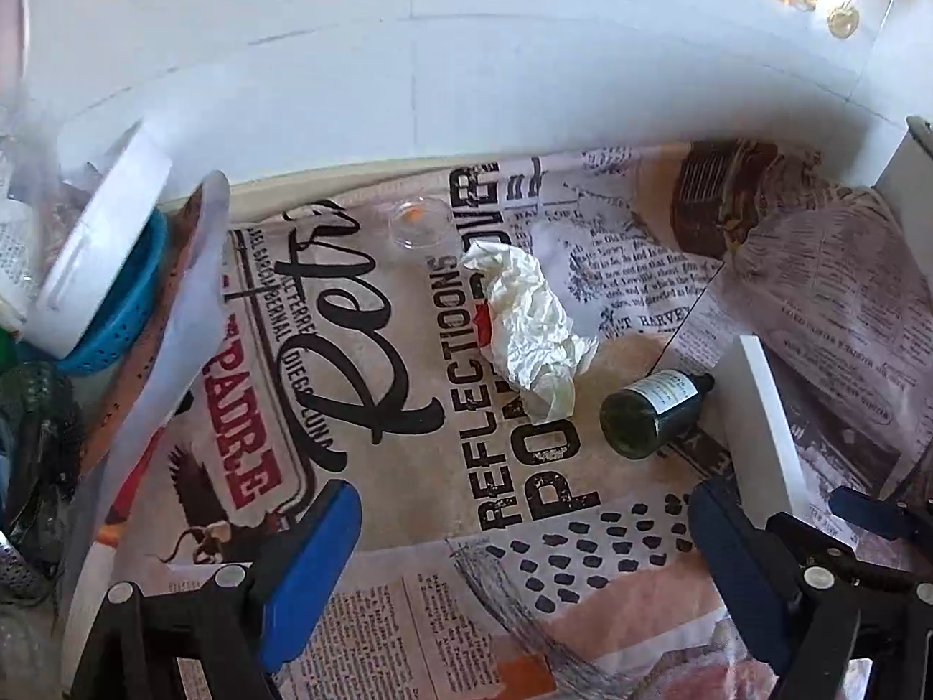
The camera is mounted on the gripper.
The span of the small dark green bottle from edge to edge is 1.5 inches.
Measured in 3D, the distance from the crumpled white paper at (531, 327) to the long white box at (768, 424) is 5.9 inches.
